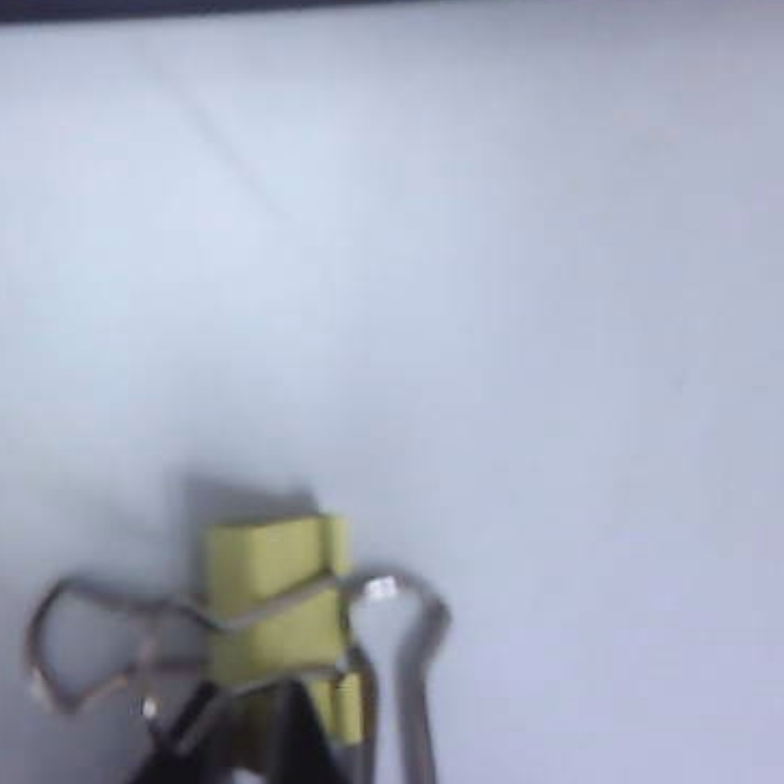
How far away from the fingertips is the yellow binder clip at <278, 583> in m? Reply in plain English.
About 0.015m straight-line.
